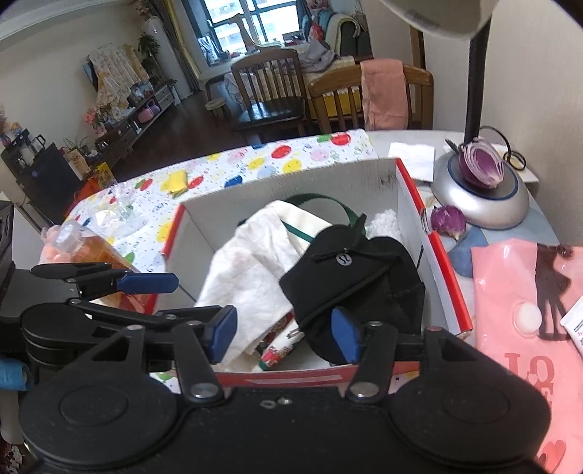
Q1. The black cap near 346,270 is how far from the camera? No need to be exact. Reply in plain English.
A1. Approximately 22 cm.

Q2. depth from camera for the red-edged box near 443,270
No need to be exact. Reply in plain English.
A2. Roughly 19 cm from the viewpoint.

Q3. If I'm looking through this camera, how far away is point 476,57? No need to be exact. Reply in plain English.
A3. Roughly 22 cm.

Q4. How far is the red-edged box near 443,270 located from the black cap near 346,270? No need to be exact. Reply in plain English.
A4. Around 8 cm.

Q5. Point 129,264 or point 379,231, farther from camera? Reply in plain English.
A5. point 129,264

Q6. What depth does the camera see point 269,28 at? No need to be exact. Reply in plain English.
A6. Looks like 334 cm.

